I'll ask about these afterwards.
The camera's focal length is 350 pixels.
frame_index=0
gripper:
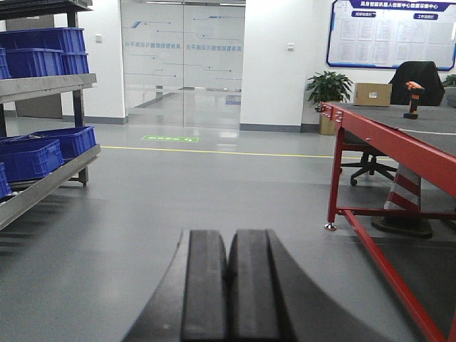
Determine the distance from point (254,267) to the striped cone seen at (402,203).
2.42 m
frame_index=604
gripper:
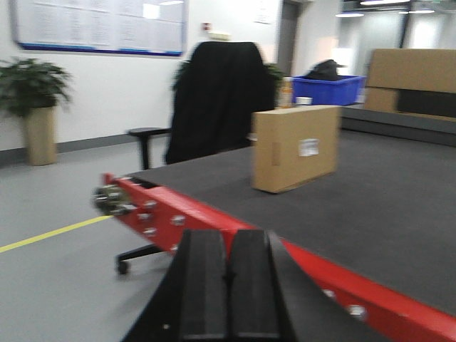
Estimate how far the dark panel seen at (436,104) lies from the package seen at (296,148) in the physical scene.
0.97 m
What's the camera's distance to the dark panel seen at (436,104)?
1.36 m
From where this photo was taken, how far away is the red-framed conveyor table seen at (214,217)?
0.55 m
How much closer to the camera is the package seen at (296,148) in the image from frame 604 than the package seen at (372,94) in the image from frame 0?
1.69 m
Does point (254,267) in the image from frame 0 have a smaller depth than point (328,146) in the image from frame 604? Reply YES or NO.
YES
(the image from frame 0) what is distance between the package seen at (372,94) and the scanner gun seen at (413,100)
0.59 m
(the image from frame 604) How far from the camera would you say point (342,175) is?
0.78 m
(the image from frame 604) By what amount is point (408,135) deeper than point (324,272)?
0.64 m
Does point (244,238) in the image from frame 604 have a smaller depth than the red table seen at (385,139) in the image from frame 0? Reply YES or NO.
YES
